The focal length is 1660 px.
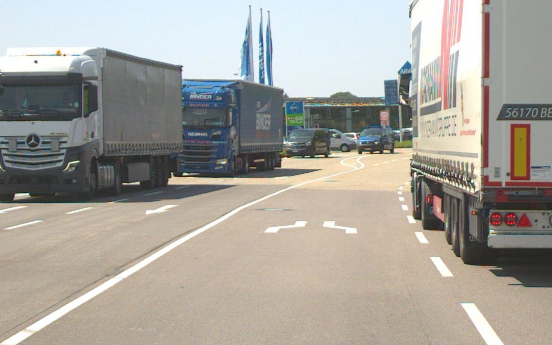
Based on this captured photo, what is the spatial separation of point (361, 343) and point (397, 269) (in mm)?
7084

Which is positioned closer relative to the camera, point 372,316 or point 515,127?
point 372,316

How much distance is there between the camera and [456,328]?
13.4 meters

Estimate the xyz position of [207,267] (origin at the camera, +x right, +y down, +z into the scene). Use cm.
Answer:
(-81, 110, 1946)

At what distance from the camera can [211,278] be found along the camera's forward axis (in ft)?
58.7

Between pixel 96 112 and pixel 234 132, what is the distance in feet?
85.0

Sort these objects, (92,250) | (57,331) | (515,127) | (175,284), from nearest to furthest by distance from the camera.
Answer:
(57,331), (515,127), (175,284), (92,250)

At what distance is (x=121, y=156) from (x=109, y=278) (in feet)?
98.6

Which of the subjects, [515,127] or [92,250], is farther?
[92,250]

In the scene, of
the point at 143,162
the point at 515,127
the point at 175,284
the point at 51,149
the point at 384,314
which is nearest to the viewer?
the point at 384,314

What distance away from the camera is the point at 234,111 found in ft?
228

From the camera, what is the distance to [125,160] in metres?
45.4

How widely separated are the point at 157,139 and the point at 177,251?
27.7 metres

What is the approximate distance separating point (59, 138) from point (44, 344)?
2987 centimetres

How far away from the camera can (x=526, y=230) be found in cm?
1643

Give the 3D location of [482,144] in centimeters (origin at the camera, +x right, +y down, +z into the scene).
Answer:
(211, -28, 1689)

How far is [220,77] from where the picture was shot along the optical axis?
70.4 metres

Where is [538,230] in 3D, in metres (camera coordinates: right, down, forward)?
(2.60, 0.57, 16.46)

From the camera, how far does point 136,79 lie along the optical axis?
152 ft

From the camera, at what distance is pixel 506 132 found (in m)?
16.2

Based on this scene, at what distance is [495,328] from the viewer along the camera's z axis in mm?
13343

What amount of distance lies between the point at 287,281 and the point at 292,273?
1202mm
